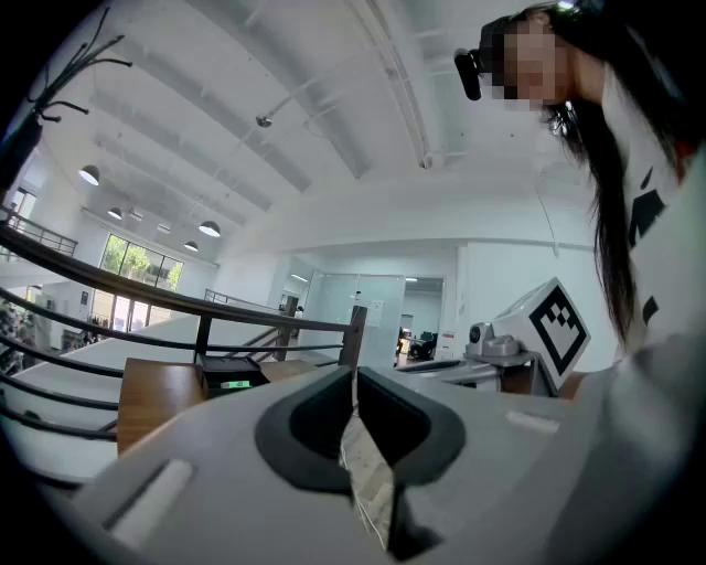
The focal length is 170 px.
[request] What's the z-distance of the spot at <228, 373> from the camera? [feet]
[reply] 1.6 ft
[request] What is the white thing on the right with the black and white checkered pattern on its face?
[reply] It is a white box-like block with a black and white square marker on it.
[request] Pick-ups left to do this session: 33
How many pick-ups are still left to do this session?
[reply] 33 pick-ups
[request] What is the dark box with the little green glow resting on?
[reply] A brown wooden surface
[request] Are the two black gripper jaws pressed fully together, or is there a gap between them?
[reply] There is a gap between the two jaws.
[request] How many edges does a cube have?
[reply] Twelve edges
